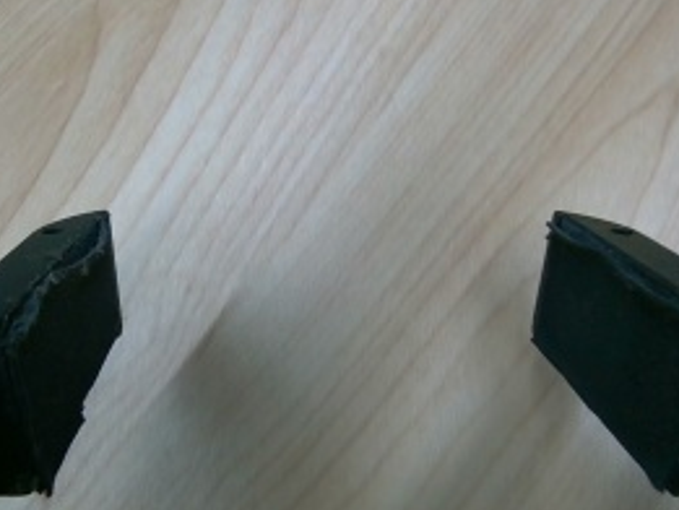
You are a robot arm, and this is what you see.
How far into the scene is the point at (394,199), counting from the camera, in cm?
Roughly 12.1 centimetres from the viewpoint.
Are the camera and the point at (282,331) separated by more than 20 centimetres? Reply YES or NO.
NO
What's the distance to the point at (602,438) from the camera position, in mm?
The point at (602,438) sits about 103 millimetres away.
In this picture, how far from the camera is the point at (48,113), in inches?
I'd say 5.3 inches.
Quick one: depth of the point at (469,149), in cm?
I'd say 12.3 centimetres.
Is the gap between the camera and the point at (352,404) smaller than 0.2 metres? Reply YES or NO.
YES
